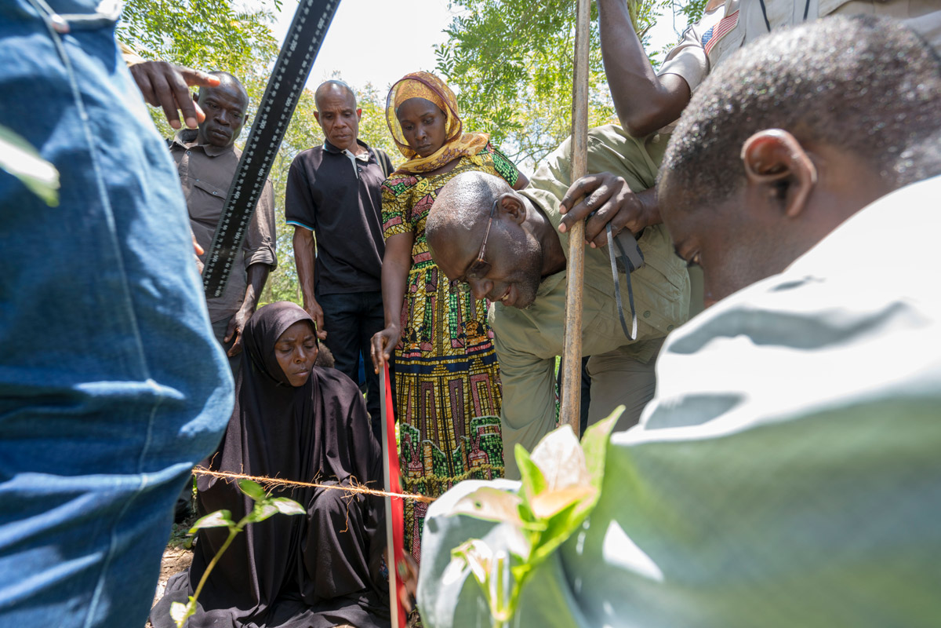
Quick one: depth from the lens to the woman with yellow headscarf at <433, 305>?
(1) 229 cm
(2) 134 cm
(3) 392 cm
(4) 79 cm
(1)
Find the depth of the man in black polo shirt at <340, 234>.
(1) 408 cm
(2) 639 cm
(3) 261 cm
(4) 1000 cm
(3)
